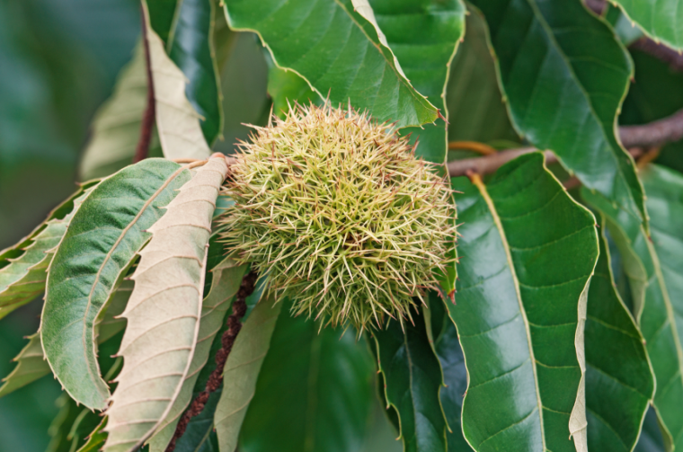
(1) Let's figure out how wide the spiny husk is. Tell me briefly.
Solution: 62 mm or so.
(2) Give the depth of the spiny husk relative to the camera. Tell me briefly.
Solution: Somewhere near 149 mm.
